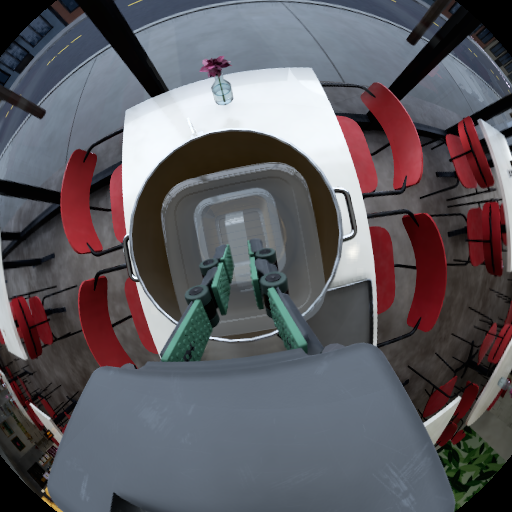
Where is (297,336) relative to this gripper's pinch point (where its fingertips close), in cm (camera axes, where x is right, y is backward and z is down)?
(3.0, 10.0, 2.5)

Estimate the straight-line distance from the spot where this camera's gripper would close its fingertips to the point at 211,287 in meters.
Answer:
0.06

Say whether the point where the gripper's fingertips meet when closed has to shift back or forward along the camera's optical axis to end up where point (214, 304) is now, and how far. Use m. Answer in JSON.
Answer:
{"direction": "back", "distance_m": 0.049}

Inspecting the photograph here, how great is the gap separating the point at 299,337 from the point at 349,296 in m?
0.55

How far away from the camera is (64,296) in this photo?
1.34 metres

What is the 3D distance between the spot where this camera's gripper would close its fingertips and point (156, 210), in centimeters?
21.3

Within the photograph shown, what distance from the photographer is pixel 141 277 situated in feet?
0.80

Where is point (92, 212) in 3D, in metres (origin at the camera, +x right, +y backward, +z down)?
(-1.456, -1.283, -0.387)

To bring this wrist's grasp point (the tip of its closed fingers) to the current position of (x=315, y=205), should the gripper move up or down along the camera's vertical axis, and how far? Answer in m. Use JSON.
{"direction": "up", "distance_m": 0.089}

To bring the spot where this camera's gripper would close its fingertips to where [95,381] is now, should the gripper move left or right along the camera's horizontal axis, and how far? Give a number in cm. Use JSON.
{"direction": "left", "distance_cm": 3.6}

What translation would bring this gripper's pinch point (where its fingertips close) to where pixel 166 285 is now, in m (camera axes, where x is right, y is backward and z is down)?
(-0.135, -0.129, 0.043)

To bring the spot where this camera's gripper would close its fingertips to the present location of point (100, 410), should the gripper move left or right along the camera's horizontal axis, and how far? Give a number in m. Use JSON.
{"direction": "left", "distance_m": 0.028}

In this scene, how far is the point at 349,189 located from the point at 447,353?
8.557ft

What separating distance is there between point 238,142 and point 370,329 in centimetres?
64.4

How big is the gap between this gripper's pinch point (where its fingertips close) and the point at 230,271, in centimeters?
1.2

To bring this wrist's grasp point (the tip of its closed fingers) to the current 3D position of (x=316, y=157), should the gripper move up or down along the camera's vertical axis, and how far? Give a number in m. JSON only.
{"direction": "up", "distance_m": 0.301}

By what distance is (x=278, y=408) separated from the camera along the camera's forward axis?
0.102ft

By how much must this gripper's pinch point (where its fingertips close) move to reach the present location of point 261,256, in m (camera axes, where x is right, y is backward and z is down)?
(0.018, 0.027, -0.005)

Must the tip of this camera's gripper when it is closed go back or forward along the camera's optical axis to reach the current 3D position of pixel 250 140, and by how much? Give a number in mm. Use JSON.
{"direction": "forward", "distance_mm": 81}

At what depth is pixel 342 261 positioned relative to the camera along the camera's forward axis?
535 mm
